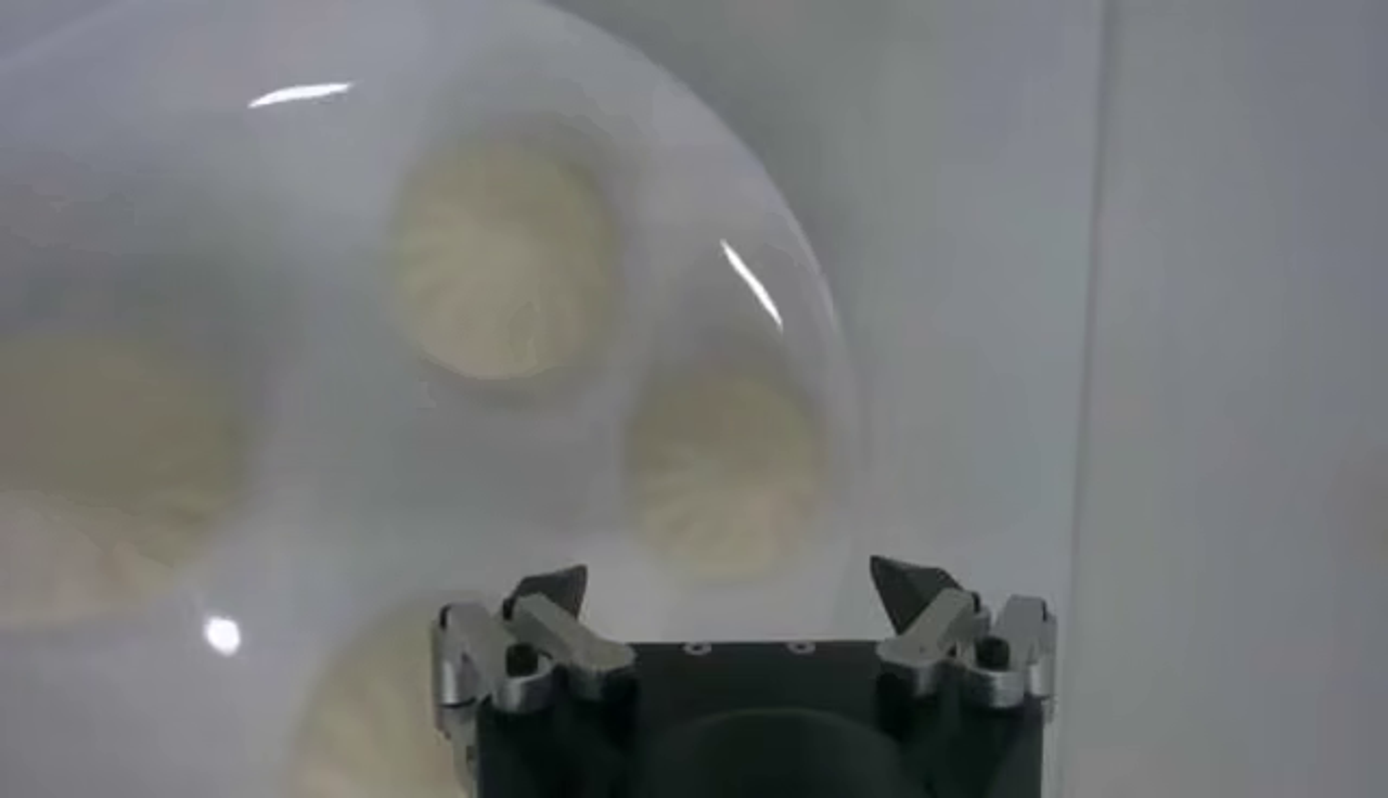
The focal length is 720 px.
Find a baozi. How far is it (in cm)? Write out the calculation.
Location: (727, 469)
Endpoints: (726, 367), (726, 580)
Span in pixels = 580 - 367 = 213 px
Real span: about 8.7 cm
Distance from the camera = focal length * real span / span in pixels = 720 * 8.7 / 213 = 29.4 cm
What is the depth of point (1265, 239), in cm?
45.1
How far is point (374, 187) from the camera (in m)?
0.235
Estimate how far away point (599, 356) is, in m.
0.271
